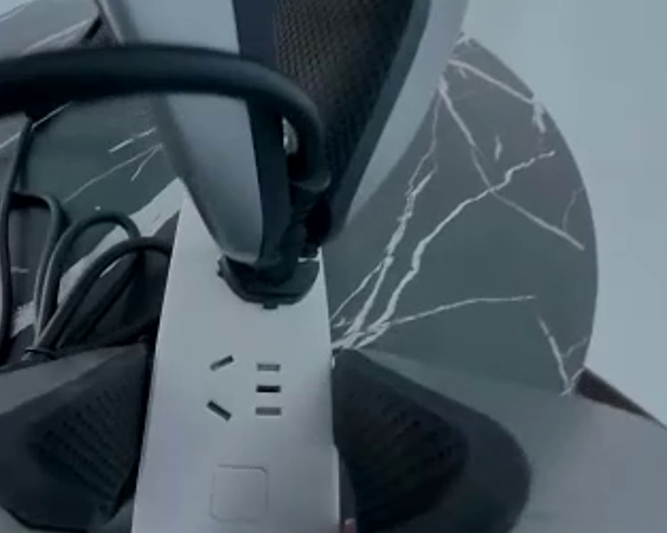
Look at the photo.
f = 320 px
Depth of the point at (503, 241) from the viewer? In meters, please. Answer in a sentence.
The point at (503, 241) is at a depth of 0.182 meters.

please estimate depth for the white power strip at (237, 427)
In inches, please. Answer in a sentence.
Along the camera's viewing axis, the white power strip at (237, 427) is 2.6 inches out.

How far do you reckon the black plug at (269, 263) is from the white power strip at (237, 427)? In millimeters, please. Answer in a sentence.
The straight-line distance between the black plug at (269, 263) and the white power strip at (237, 427) is 41 millimeters.

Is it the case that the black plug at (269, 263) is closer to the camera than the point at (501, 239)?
yes

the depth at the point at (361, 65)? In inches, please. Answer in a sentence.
Seen from the camera, the point at (361, 65) lies at a depth of 2.6 inches.

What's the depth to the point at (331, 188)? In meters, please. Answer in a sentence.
Looking through the camera, the point at (331, 188) is about 0.080 meters away.

